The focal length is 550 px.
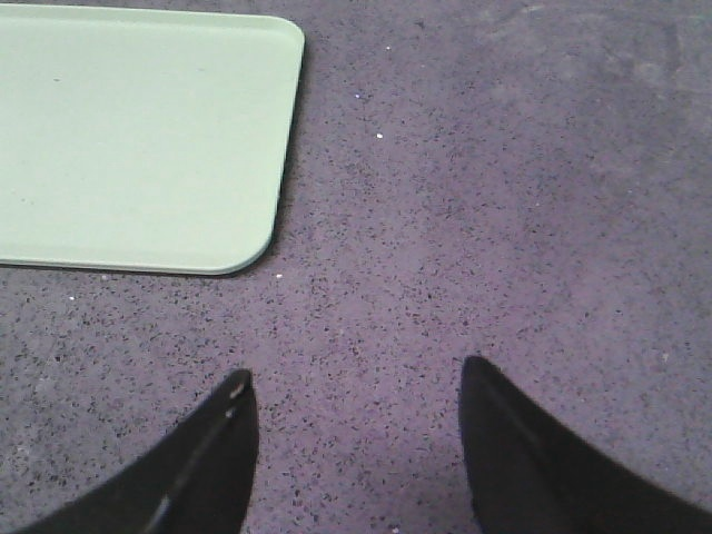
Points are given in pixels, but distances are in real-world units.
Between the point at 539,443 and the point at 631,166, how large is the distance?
0.380 metres

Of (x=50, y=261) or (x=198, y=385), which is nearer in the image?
(x=198, y=385)

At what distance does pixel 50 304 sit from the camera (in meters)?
0.328

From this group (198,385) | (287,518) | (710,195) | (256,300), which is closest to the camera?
(287,518)

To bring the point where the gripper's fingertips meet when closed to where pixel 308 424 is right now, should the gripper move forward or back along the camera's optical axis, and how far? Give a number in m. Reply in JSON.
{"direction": "forward", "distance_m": 0.173}

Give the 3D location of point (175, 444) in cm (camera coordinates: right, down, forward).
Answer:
(-2.7, 2.9, 8.3)

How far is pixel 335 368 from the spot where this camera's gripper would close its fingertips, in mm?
194

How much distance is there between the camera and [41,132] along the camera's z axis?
40.8 cm

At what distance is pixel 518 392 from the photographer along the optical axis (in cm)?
9.7

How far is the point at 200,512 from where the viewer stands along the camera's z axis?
78mm

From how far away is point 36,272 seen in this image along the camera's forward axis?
0.341m

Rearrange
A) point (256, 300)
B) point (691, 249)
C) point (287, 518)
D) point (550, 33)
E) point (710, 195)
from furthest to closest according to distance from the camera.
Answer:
point (550, 33)
point (710, 195)
point (691, 249)
point (256, 300)
point (287, 518)

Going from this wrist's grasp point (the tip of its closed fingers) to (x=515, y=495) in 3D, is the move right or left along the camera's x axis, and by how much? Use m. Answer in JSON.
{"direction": "right", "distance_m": 0.022}

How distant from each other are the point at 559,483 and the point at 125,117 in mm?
424

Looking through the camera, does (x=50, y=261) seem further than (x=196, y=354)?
Yes

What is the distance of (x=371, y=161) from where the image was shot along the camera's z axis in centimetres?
40.1

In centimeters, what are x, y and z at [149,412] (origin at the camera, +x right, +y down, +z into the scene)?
(-10.8, 8.4, 29.2)

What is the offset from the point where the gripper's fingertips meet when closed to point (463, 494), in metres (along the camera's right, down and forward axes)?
(0.051, 0.086, 0.155)

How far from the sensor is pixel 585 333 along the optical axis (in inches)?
12.76

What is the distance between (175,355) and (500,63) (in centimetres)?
35.4

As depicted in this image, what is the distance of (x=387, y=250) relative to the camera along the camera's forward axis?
1.166 feet

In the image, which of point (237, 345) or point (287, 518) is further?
point (237, 345)

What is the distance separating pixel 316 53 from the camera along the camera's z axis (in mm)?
475

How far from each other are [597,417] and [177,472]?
27.5cm

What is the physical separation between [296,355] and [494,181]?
0.190 meters

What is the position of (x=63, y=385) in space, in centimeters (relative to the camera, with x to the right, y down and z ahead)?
(-15.7, 7.1, 30.0)

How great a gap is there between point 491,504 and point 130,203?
33.4 centimetres
